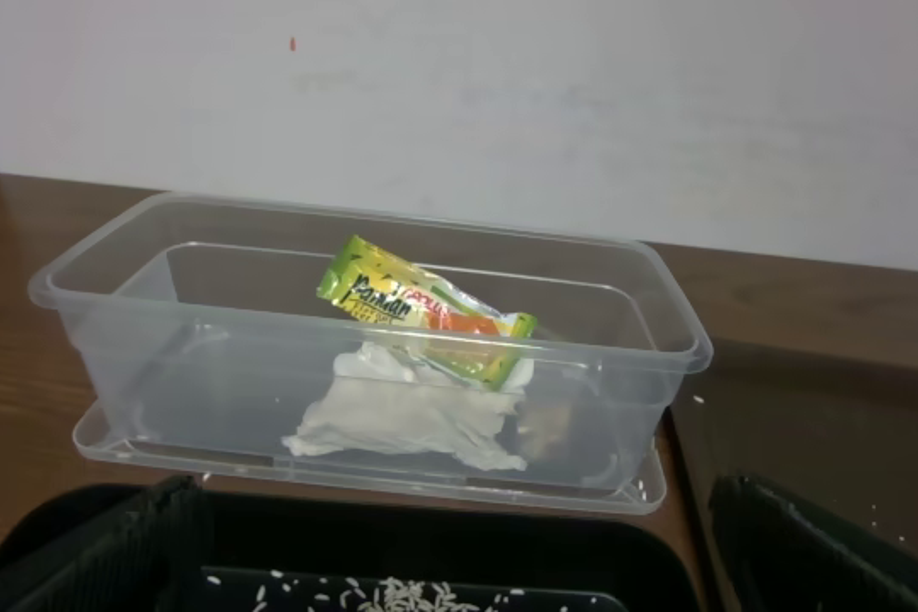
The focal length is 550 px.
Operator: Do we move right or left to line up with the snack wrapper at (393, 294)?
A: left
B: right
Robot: A: left
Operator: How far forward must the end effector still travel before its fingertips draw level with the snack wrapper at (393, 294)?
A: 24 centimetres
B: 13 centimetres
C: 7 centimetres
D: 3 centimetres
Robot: A: 24 centimetres
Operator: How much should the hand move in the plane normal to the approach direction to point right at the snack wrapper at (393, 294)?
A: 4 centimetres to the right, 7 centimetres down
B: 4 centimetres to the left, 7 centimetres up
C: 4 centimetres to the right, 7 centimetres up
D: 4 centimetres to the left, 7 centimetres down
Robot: D: 4 centimetres to the left, 7 centimetres down
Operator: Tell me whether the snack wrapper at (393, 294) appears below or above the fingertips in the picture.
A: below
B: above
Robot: B: above
